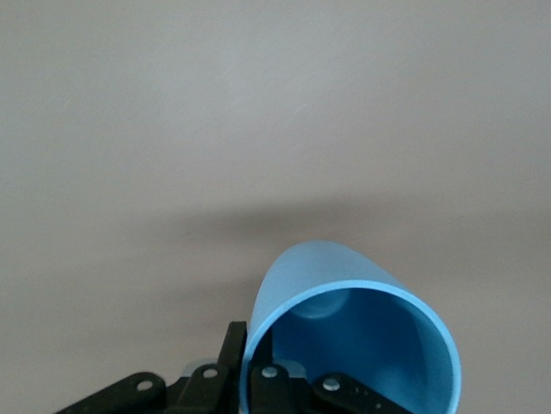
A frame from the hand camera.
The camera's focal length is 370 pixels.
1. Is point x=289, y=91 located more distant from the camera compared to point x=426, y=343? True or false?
True.
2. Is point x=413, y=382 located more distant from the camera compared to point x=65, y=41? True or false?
False.
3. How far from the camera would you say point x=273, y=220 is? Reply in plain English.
Close to 12.7 inches.
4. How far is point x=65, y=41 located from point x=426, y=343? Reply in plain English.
About 12.8 inches apart.
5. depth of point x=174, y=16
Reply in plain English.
Close to 11.3 inches.
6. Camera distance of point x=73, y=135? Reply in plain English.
It's 12.0 inches away.
